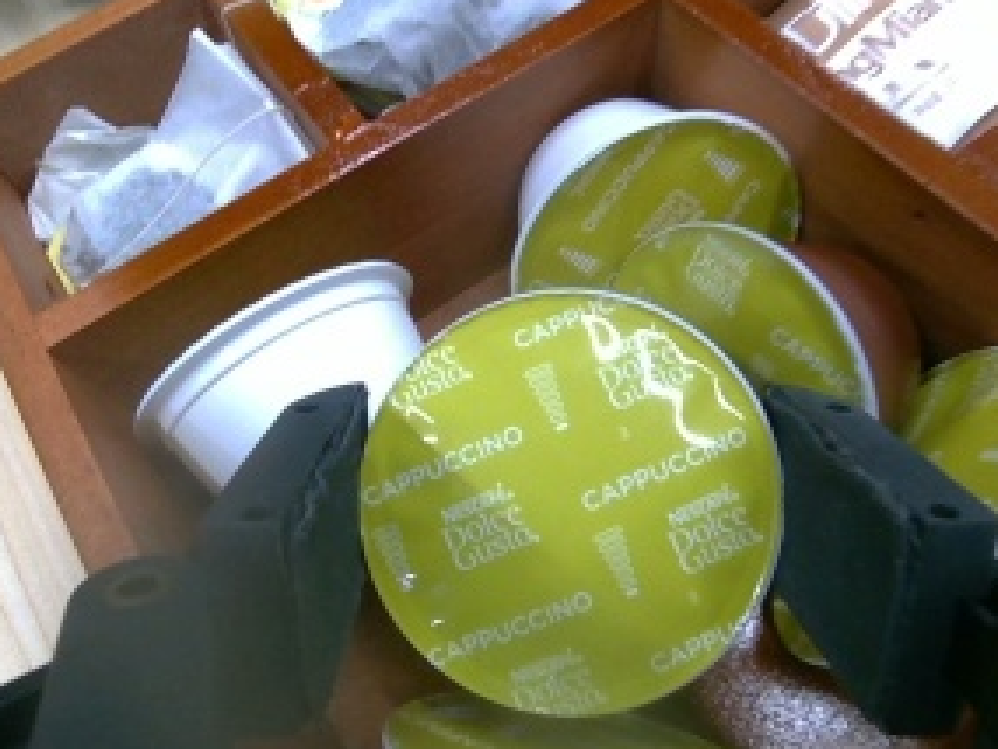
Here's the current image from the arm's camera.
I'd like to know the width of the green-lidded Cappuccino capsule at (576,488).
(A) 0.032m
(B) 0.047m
B
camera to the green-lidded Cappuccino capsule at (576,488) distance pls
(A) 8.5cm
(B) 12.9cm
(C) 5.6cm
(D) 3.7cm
A
